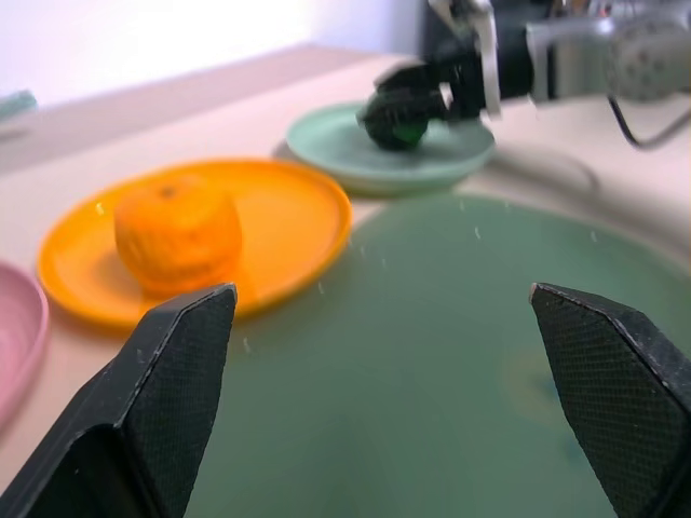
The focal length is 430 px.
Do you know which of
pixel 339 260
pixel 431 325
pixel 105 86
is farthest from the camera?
pixel 105 86

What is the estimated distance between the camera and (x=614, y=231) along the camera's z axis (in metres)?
0.297

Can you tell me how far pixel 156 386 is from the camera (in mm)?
64

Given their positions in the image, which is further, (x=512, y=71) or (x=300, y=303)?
(x=512, y=71)

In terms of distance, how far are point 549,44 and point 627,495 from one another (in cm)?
32.5

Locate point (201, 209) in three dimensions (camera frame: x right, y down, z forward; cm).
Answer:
(-7.6, -2.7, 22.5)

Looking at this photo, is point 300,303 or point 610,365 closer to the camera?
point 610,365

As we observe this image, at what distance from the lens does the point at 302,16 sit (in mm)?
850

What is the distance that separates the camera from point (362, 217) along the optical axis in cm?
31.8

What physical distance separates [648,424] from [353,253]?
0.720ft

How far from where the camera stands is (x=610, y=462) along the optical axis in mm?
73

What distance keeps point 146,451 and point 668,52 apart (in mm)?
357

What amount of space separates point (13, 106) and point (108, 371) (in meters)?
0.552

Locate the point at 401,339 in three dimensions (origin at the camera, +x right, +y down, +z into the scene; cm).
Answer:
(2.8, 4.0, 21.6)

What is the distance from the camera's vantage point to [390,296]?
0.243m

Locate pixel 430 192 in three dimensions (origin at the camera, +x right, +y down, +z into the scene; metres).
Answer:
(0.068, -0.055, 0.345)

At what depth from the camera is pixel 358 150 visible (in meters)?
0.410

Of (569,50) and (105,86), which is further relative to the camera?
(105,86)

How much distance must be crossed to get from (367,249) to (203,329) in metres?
0.203

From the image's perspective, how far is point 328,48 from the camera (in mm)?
871

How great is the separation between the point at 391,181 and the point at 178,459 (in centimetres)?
28.3

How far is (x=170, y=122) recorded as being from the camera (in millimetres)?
514

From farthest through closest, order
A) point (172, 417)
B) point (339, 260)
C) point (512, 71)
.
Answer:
point (512, 71), point (339, 260), point (172, 417)
